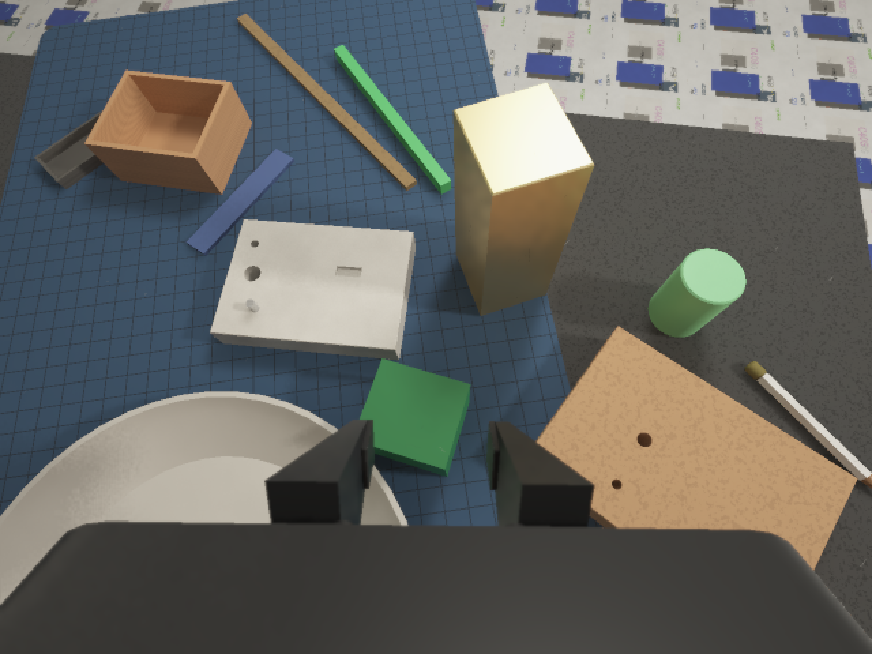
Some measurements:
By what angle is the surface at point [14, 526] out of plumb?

Roughly 46 degrees

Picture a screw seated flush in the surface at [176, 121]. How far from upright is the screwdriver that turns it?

Roughly 2 degrees

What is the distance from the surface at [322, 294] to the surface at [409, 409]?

Roughly 0.106 metres

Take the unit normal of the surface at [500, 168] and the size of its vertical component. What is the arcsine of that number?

Roughly 90 degrees

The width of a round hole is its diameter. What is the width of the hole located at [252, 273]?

Roughly 0.012 metres

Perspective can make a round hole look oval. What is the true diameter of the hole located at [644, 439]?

Roughly 0.008 metres

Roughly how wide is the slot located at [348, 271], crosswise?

Roughly 0.007 metres

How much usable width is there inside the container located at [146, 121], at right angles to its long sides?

Roughly 0.065 metres

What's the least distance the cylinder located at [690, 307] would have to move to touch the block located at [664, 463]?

Roughly 0.026 metres

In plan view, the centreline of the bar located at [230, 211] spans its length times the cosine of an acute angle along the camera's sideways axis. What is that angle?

Roughly 56 degrees

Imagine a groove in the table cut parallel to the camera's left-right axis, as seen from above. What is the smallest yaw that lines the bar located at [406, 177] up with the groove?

Roughly 50 degrees

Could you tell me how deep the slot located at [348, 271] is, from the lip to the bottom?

Roughly 0.004 metres

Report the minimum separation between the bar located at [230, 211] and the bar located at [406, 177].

Roughly 0.049 metres

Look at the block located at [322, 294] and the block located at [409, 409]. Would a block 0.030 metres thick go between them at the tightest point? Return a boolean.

False

